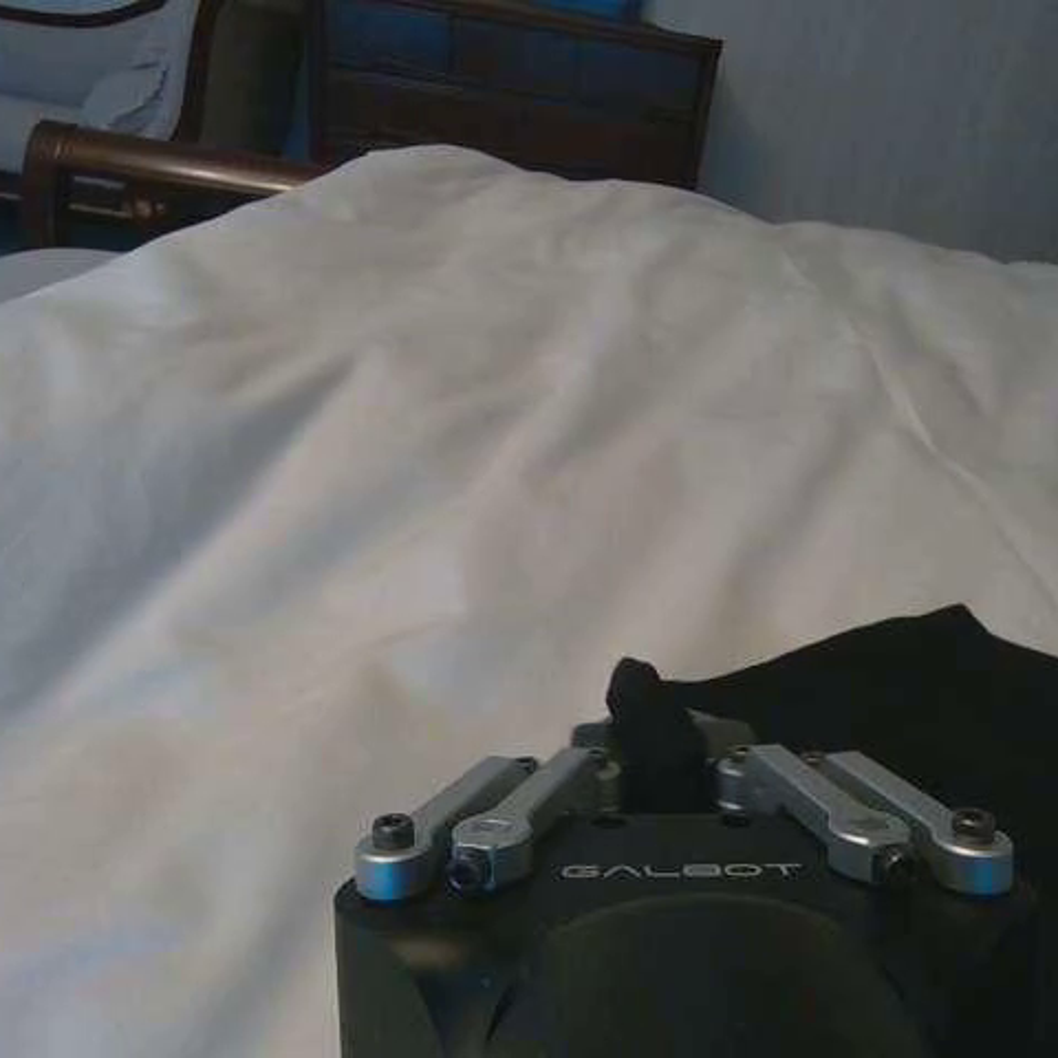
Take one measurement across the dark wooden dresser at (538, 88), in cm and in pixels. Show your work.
Physical size ≈ 113.5 cm
Edges: (311, 74), (711, 100)
Size in the image = √((711 - 311)² + (100 - 74)²) = 401 px
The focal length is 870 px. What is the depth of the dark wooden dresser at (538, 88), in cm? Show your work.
Depth = focal length × physical size / size in the image = 870 × 113.5 / 401 = 246.2 cm
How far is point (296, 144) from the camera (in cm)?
278.6
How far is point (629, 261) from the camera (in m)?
0.718
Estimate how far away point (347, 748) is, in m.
0.218
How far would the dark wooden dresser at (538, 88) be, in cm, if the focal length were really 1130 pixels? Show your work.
Depth = focal length × physical size / size in the image = 1130 × 113.5 / 401 = 319.8 cm
